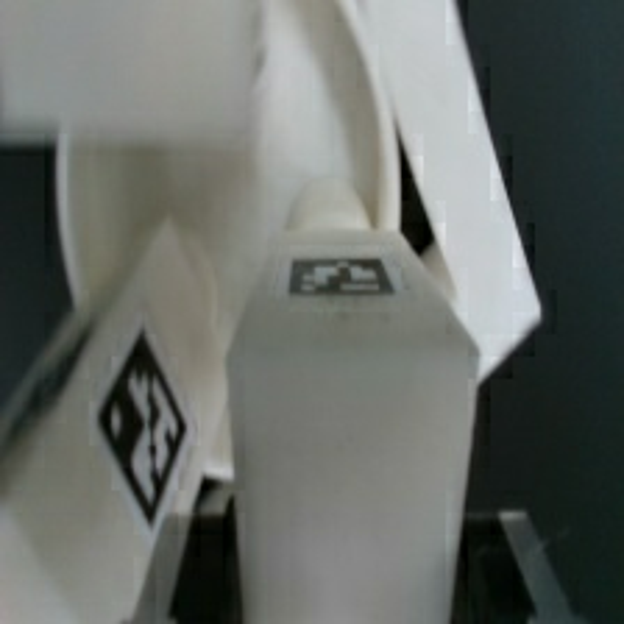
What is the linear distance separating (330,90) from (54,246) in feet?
0.35

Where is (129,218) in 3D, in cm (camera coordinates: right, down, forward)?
(-6.3, -1.7, 14.9)

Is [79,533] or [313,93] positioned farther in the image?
[313,93]

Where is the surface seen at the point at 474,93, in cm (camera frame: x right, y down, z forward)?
(4.4, -3.3, 12.1)

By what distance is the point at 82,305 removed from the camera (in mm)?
133

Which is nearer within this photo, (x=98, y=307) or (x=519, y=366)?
(x=98, y=307)

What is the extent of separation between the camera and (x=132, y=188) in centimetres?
14.8

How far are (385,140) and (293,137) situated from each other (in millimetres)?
34

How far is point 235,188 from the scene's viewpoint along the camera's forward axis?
0.15 metres

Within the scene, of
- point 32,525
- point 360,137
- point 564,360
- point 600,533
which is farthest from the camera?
point 600,533

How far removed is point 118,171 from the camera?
0.15 metres

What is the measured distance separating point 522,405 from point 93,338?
15.7 centimetres

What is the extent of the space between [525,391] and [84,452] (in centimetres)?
15.8

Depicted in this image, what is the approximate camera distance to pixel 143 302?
0.12 meters

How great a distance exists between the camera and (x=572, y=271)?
0.545 ft

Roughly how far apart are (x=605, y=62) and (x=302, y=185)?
10.5cm

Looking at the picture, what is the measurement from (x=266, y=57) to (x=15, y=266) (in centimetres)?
10.6

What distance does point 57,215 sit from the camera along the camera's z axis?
0.526ft

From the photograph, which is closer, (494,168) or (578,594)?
(494,168)

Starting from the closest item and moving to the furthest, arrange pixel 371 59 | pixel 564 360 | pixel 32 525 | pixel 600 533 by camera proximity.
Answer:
1. pixel 32 525
2. pixel 371 59
3. pixel 564 360
4. pixel 600 533

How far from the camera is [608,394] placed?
0.18 metres

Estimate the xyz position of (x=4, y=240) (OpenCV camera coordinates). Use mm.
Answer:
(-116, -14, 163)

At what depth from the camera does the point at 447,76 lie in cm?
12.0
